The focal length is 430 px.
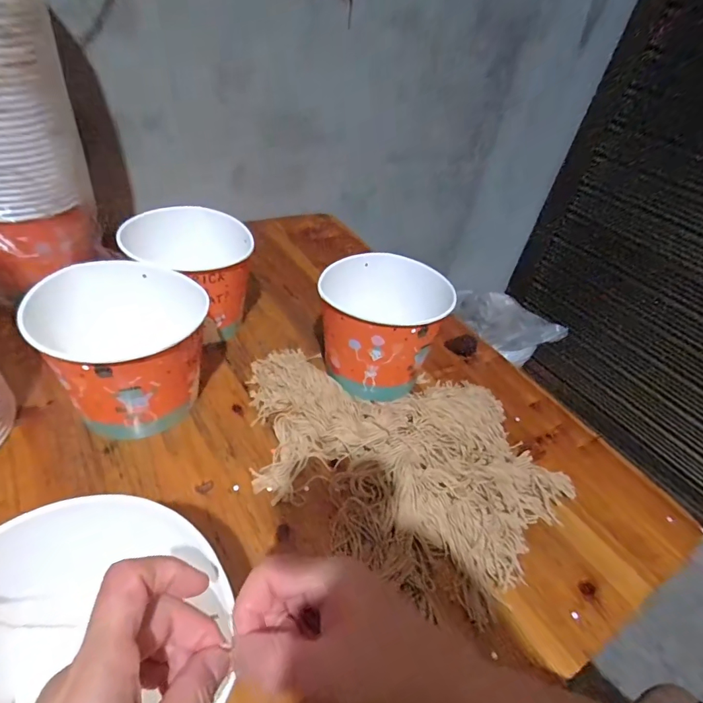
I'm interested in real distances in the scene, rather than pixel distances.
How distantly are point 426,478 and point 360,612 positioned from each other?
0.135 metres

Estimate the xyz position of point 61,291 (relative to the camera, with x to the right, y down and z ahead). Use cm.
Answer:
(-29.2, -6.0, 43.2)

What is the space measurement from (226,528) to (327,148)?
32.61 inches

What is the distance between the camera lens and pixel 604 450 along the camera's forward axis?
55.0 centimetres

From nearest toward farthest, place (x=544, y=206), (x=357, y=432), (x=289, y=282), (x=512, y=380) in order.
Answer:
1. (x=357, y=432)
2. (x=512, y=380)
3. (x=289, y=282)
4. (x=544, y=206)

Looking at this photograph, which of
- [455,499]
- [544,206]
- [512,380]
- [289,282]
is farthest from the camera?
[544,206]

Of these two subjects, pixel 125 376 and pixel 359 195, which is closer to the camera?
pixel 125 376

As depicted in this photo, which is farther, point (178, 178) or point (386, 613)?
point (178, 178)

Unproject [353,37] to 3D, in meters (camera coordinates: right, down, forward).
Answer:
(0.004, -0.589, 0.805)

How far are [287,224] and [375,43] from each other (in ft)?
1.273

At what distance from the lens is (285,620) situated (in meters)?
0.228

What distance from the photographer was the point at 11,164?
0.482 meters

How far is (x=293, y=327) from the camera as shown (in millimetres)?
645

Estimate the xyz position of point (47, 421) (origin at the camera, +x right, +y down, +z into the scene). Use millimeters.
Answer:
(-331, 76, 466)

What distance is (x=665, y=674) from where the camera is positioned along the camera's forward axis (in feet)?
3.390

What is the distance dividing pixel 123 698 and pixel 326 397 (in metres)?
0.368

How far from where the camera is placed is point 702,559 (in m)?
1.159

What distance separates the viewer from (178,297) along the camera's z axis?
0.448 metres

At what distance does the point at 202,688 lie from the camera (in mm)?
192

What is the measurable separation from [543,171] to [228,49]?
98.1cm

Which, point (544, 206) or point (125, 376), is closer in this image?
point (125, 376)

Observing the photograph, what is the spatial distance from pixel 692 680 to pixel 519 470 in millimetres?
1061

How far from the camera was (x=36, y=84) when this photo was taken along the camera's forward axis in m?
0.473
